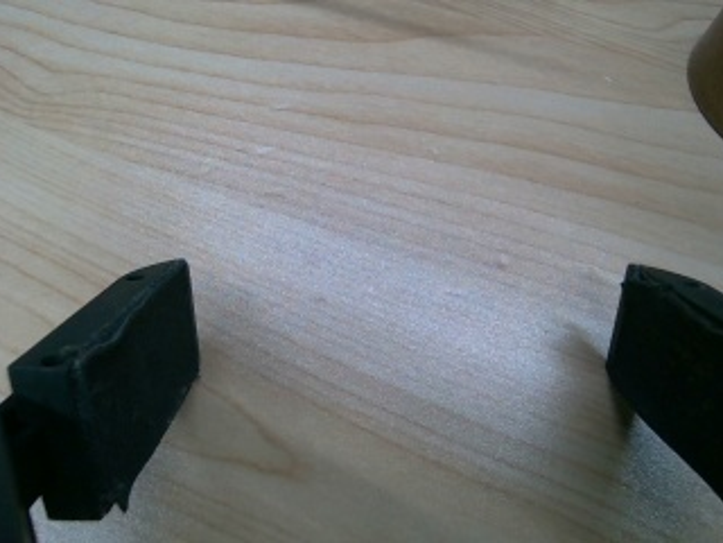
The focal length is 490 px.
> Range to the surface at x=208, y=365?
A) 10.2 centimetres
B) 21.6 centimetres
A
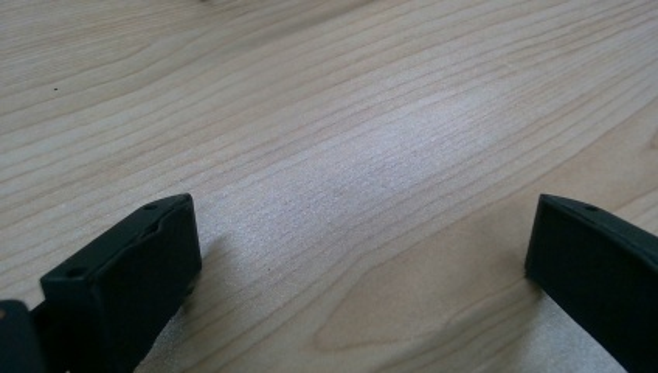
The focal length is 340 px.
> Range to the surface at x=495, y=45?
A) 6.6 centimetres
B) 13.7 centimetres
B
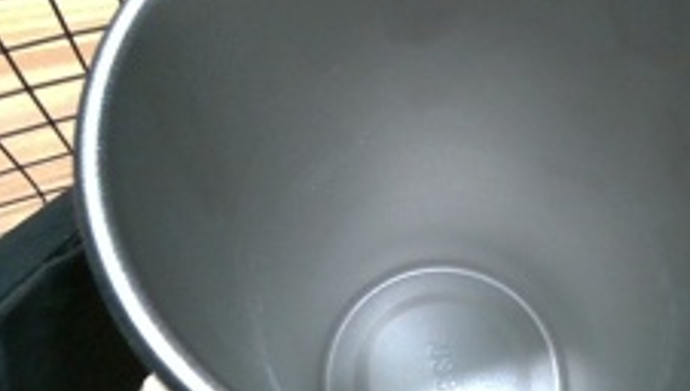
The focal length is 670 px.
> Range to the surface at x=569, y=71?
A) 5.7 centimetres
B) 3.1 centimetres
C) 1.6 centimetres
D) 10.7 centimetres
D
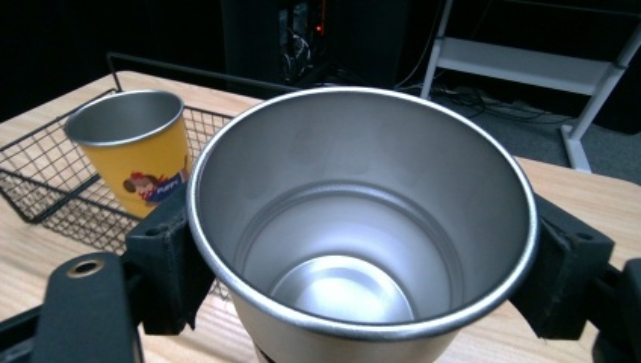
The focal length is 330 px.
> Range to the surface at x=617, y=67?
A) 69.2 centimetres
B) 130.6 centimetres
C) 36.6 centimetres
B
